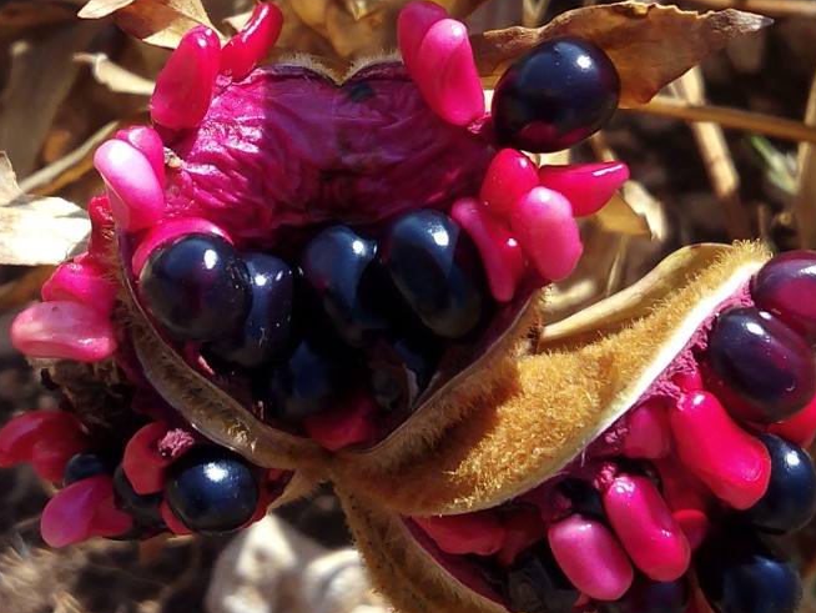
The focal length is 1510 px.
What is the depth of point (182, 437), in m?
0.106
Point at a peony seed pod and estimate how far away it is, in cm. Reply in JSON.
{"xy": [422, 345], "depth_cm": 10.3}
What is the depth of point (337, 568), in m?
0.153
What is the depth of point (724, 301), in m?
0.107
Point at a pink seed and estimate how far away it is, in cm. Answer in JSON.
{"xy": [719, 450], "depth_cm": 10.1}
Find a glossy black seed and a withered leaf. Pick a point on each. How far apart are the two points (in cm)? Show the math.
Glossy black seed: at (554, 96), depth ≈ 9.9 cm
Withered leaf: at (625, 43), depth ≈ 10.7 cm
Gap in the image plane ≈ 0.8 cm
Depth gap = 10.7 - 9.9 = 0.8 cm
Total distance = √(gap in the image plane² + depth gap²) = √(0.8² + 0.8²) = 1.1 cm
